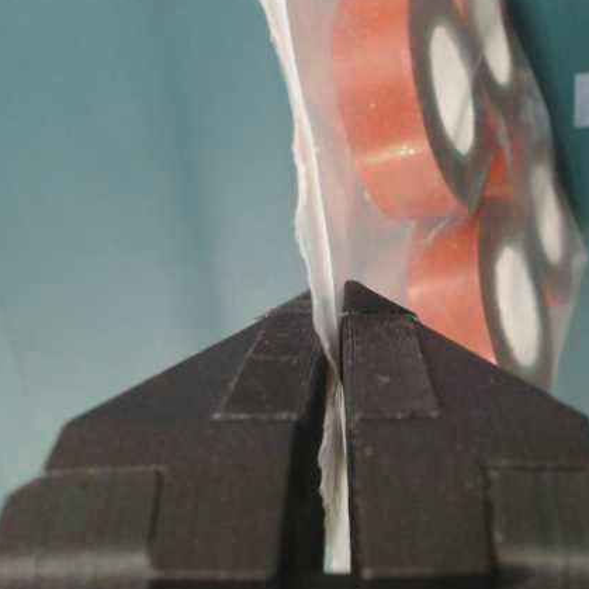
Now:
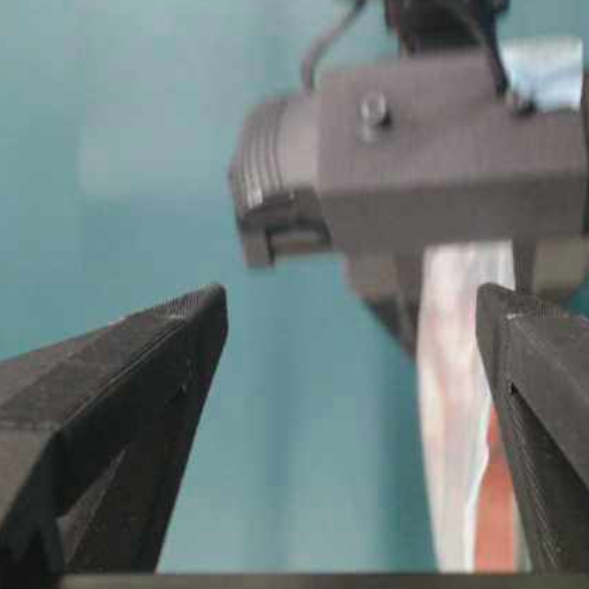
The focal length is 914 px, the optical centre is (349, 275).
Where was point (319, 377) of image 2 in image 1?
[242, 120]
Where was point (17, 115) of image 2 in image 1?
out of view
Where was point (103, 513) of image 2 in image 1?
on the gripper
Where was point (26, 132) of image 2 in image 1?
out of view
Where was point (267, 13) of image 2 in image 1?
out of view
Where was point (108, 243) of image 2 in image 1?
out of view
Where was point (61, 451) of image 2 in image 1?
on the gripper
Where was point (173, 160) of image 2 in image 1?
out of view
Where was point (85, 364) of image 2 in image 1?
on the gripper
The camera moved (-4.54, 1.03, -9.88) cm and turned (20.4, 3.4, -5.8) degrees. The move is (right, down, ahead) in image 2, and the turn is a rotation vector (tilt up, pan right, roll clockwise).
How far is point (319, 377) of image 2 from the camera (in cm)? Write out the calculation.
Same point in image 1: (242, 120)
Lens distortion: small
With the camera's turn undone = (242, 120) rotated by (-20.4, -3.4, 5.8) degrees = (186, 435)
Parallax in x = 186 - 319 = -133 px
Pixels from centre = 186 - 349 = -163 px
Depth = (focal length × move right - pixels from centre × move ahead) / parallax = (914 × (-4.54) - (-163) × (-9.88)) / (-133) = (-4149.56 - 1610.44) / (-133) = -5760 / (-133) = 43.3 cm
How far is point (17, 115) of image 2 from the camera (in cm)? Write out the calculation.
Same point in image 1: out of view, so can't triangulate
Depth ≈ 45.7 cm
